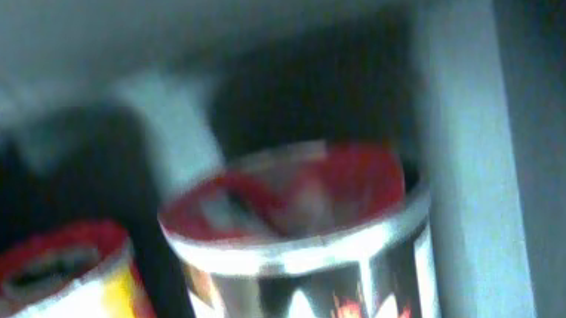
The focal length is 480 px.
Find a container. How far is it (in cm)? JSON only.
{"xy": [320, 269], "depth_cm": 10.8}
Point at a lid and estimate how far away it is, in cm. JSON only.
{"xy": [27, 274], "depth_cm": 15.7}
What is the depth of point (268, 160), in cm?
14.9
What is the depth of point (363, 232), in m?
0.107
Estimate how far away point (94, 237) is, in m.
0.171
